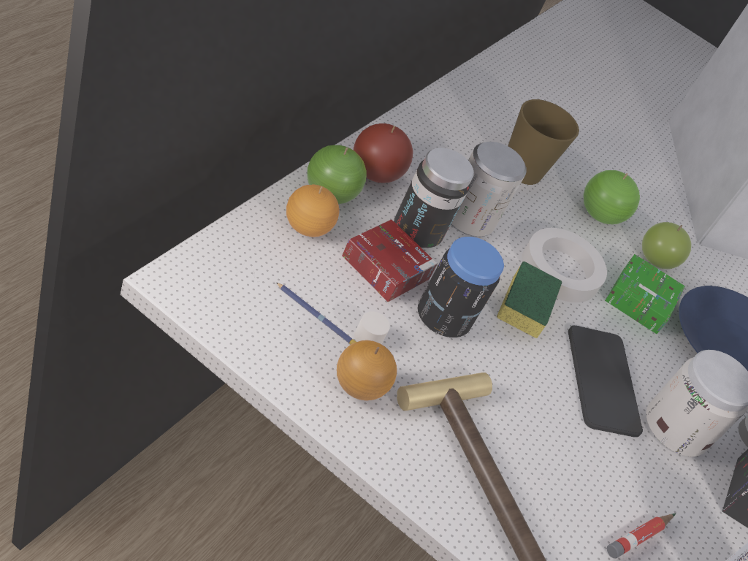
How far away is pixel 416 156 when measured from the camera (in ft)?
4.569

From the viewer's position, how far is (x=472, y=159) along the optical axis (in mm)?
1253

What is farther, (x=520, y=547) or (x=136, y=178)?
(x=136, y=178)

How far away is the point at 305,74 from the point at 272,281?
1.149 feet

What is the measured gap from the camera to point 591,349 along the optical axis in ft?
4.030

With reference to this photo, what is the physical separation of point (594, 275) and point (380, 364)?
40.1 centimetres

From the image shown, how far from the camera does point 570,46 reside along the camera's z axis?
1.748 metres

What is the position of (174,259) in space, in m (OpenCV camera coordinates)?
(-0.227, -0.024, 1.122)

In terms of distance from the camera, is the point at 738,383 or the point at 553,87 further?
the point at 553,87

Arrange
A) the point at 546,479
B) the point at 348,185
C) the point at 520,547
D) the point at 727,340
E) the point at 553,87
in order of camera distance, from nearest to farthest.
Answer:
the point at 520,547
the point at 546,479
the point at 348,185
the point at 727,340
the point at 553,87

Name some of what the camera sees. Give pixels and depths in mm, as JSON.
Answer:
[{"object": "phone", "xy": [604, 382], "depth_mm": 1197}, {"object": "can", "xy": [489, 188], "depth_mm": 1249}]

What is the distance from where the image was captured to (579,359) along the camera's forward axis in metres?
1.210

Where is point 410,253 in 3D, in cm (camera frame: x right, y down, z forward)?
(4.4, -3.4, 120.7)

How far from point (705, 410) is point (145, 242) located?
71.6 cm

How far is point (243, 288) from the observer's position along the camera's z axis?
1125 mm

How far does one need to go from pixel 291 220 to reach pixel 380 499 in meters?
0.364

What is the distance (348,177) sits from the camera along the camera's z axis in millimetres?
1223

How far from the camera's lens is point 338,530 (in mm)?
1824
